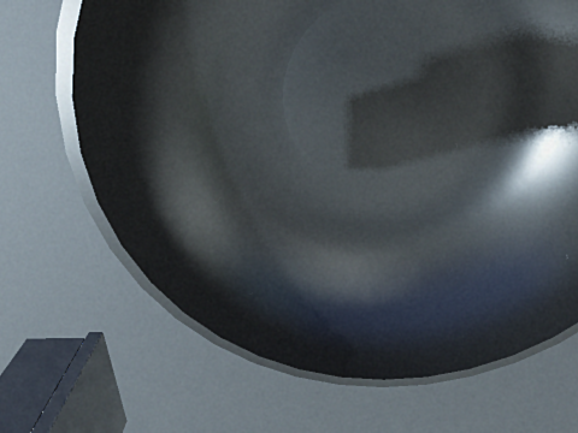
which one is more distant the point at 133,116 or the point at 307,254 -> the point at 307,254
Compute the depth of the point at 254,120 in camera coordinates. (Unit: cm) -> approx. 14.1 centimeters
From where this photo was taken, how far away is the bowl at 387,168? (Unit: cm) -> approx. 14.7 centimeters
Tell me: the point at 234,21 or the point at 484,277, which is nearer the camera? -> the point at 234,21
